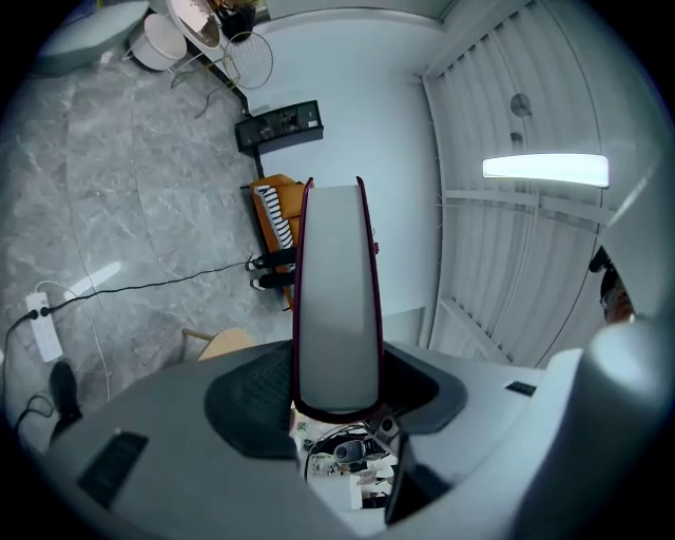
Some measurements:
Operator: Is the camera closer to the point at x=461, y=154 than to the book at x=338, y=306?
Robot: no
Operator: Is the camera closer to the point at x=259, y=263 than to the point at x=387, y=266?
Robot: yes
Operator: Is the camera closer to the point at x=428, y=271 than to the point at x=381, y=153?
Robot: no
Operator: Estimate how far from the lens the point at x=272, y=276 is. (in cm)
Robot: Around 156 cm.
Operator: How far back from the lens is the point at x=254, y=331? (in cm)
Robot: 141 cm from the camera.
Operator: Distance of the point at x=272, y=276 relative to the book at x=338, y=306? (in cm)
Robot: That's roughly 162 cm.
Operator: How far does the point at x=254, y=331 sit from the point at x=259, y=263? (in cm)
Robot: Roughly 68 cm.
